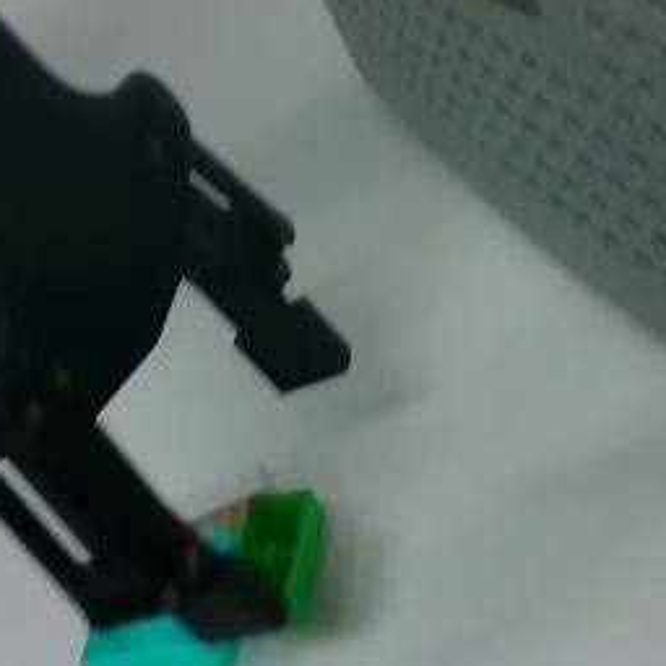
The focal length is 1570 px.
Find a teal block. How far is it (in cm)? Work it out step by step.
Position in the image: (149, 651)
Endpoints: (84, 650), (238, 650)
Apparent size = 238 - 84 = 154 px
True size ≈ 3.5 cm
Distance = focal length * true size / apparent size = 1570 * 3.5 / 154 = 35.7 cm
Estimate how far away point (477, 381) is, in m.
0.369
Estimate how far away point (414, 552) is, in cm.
34.2
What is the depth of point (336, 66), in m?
0.484
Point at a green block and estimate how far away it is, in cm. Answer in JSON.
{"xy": [282, 539], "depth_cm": 35.0}
